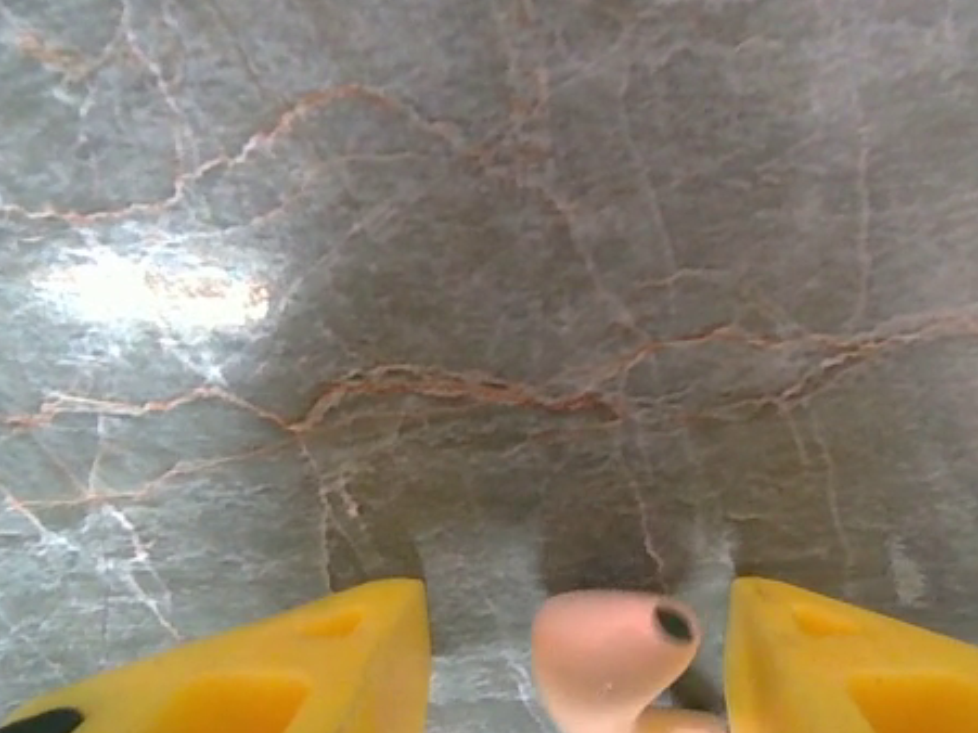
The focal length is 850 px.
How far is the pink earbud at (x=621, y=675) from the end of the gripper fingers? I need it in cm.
1.4 centimetres.
